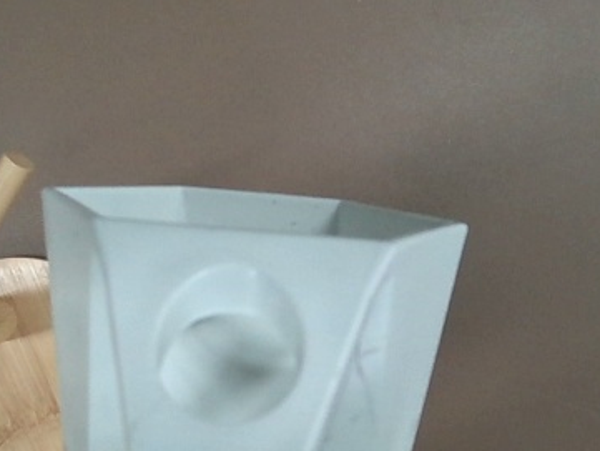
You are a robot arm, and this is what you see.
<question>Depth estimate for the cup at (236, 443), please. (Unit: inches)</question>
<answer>4.5 inches from the camera.</answer>
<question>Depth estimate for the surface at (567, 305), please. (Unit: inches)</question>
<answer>16.7 inches from the camera.</answer>
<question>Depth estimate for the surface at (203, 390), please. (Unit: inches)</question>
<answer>4.5 inches from the camera.</answer>
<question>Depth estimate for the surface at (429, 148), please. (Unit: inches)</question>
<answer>16.1 inches from the camera.</answer>
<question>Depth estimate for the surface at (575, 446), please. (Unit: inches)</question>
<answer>16.7 inches from the camera.</answer>
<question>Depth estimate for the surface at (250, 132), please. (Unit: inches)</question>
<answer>15.2 inches from the camera.</answer>
